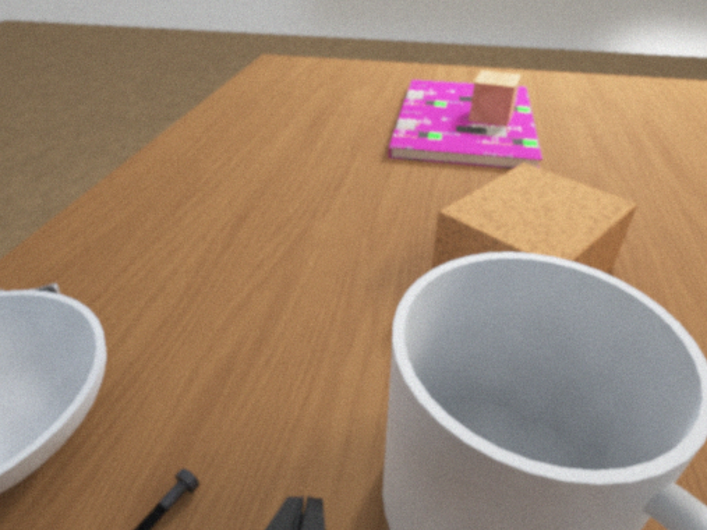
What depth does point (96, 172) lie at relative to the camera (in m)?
2.389

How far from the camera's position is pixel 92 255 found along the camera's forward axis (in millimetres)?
313

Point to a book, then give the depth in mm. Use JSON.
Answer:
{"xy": [460, 138], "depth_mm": 428}

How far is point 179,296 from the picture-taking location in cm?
28.2

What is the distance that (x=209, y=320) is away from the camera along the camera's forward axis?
267 mm

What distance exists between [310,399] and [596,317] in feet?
0.404

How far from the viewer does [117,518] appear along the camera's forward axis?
0.184 m

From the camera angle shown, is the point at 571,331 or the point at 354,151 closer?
the point at 571,331

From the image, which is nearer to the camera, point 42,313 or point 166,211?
point 42,313

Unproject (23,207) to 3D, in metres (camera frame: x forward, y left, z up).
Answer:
(2.136, 1.393, 0.244)

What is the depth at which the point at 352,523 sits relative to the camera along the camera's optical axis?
0.183m

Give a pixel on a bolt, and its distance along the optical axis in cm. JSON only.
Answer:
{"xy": [169, 500], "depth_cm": 18.3}

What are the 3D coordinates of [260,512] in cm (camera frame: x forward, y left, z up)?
(18.6, 3.4, -9.1)

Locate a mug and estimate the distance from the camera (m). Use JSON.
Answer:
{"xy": [541, 399], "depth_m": 0.205}

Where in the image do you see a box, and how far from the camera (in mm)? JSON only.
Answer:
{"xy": [534, 221], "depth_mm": 263}

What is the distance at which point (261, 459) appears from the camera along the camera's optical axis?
0.203 meters

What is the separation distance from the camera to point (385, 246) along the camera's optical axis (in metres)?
0.321

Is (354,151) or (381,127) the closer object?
(354,151)

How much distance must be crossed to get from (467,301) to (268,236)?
0.180 metres

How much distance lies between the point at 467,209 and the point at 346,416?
0.415 ft

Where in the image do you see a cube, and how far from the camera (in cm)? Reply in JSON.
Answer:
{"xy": [494, 98], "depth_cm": 43.9}

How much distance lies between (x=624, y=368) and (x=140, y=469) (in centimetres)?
18.2
